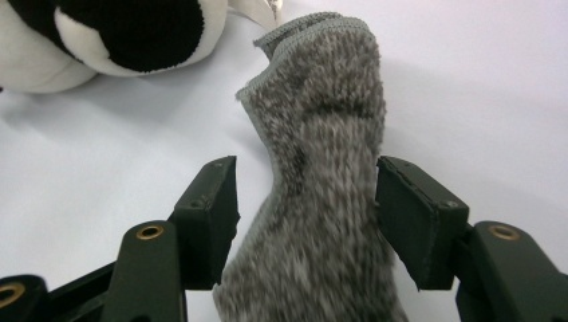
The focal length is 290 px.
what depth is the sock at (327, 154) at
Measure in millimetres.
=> Roughly 114 millimetres.
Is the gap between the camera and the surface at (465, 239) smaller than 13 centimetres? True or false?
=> true
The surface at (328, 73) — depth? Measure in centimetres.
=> 12 centimetres or so.
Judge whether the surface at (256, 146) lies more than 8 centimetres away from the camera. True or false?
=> true
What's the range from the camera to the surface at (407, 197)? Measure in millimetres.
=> I'd say 81 millimetres.
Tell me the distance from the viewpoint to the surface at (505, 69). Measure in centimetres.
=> That's 18 centimetres.
